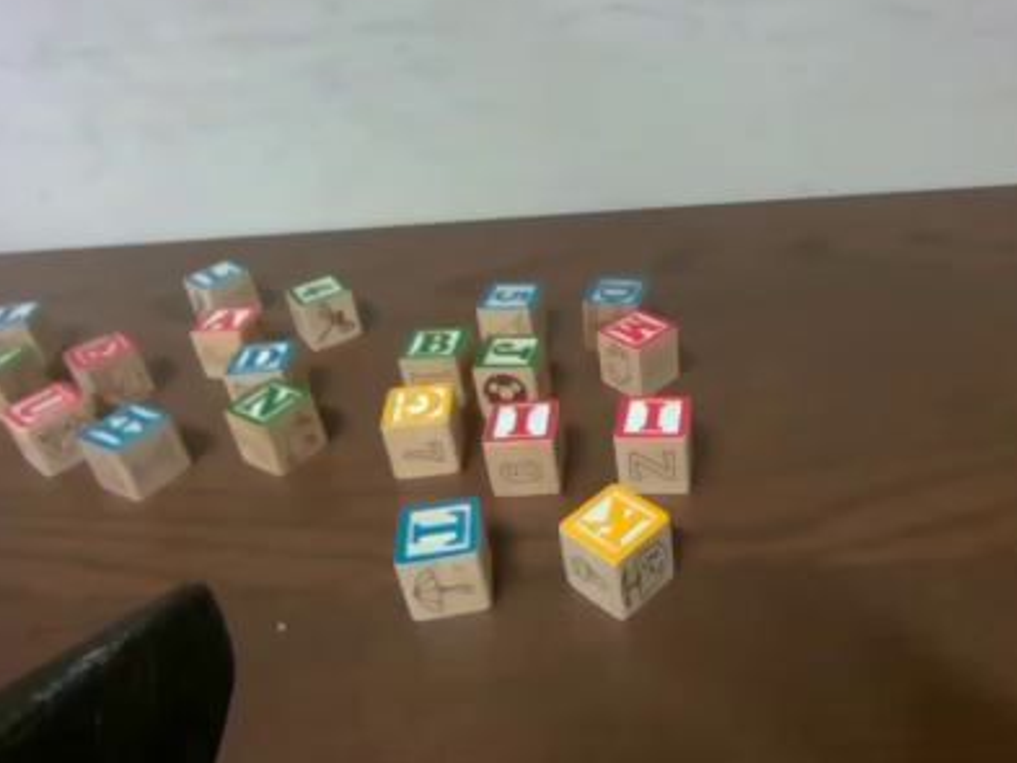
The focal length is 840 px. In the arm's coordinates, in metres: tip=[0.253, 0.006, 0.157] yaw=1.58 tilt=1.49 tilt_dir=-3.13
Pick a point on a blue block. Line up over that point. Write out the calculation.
Blue block: pixel (441, 554)
Going straight down, the gripper lands: below the image
Gap right in the image ≈ -0.079 m
Gap up in the image ≈ 0.157 m
Image right, in the arm's axes = (cos(yaw), sin(yaw)) = (cos(1.58), sin(1.58)) = (-0.009, 1.000)
Image up, in the arm's axes = (-sin(yaw), cos(yaw)) = (-1.000, -0.009)
Move = gap right × image right + gap up × image up = -0.079 × (-0.009, 1.000) + 0.157 × (-1.000, -0.009) = (-0.156, -0.080) m
New position = tip + move = (0.253, 0.006) + (-0.156, -0.080) = (0.097, -0.074) m
Distance to move = √((-0.156)² + (-0.080)²) = 0.175 m
Lined up to begin with (within 0.02 m)? 0.175 ≥ 0.02, so no
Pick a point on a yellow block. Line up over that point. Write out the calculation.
Yellow block: pixel (617, 552)
Going straight down, the gripper lands: below the image
Gap right in the image ≈ -0.016 m
Gap up in the image ≈ 0.153 m
Image right, in the arm's axes = (cos(yaw), sin(yaw)) = (cos(1.58), sin(1.58)) = (-0.009, 1.000)
Image up, in the arm's axes = (-sin(yaw), cos(yaw)) = (-1.000, -0.009)
Move = gap right × image right + gap up × image up = -0.016 × (-0.009, 1.000) + 0.153 × (-1.000, -0.009) = (-0.153, -0.017) m
New position = tip + move = (0.253, 0.006) + (-0.153, -0.017) = (0.100, -0.011) m
Distance to move = √((-0.153)² + (-0.017)²) = 0.154 m
Lined up to begin with (within 0.02 m)? 0.154 ≥ 0.02, so no
